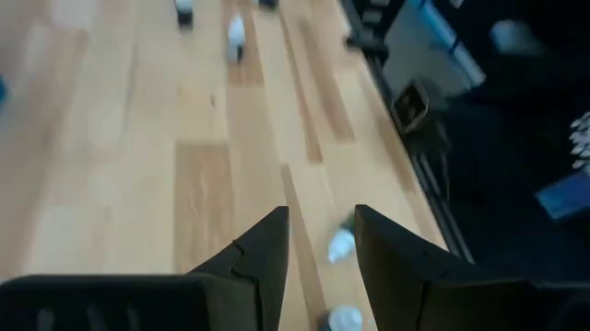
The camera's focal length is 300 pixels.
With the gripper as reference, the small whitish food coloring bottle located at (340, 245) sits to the right.
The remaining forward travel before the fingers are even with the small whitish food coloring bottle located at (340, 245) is 3.9 in.
